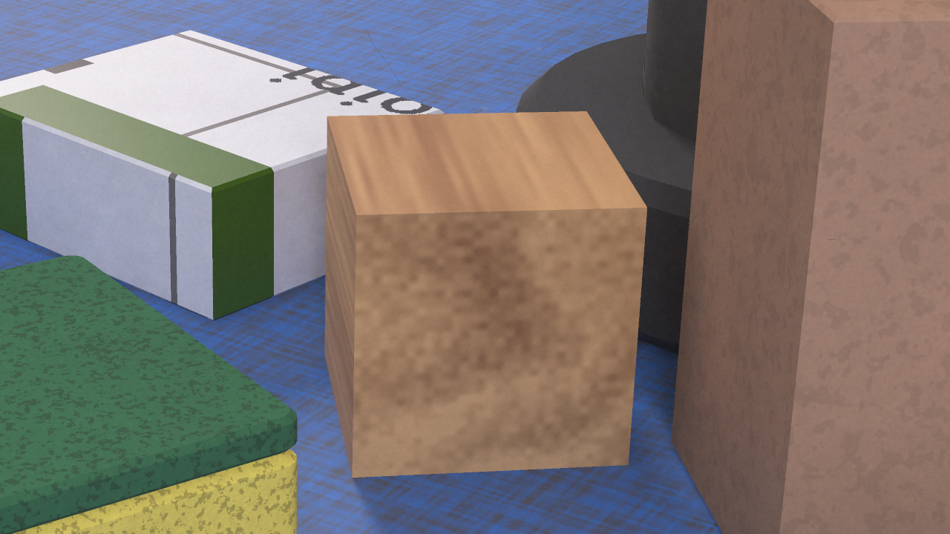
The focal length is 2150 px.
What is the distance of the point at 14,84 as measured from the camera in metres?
0.48

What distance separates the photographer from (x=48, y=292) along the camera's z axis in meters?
0.35

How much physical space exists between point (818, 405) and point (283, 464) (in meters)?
0.08

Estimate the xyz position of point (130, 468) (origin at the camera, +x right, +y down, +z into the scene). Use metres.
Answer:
(-0.049, 0.028, 0.303)

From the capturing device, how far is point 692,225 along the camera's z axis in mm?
375

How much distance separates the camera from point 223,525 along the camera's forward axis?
316 mm

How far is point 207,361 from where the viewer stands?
333mm

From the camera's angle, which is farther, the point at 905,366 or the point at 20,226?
the point at 20,226

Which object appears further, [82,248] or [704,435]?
[82,248]

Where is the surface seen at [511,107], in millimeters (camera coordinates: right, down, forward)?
(10, -42, 566)

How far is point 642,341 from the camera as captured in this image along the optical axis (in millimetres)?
435

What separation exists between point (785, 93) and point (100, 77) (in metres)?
0.21

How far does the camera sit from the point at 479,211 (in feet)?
1.19

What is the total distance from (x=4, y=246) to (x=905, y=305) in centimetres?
22.2

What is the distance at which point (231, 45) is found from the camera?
510mm

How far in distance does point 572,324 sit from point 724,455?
0.04 m

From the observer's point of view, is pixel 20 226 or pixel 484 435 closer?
pixel 484 435
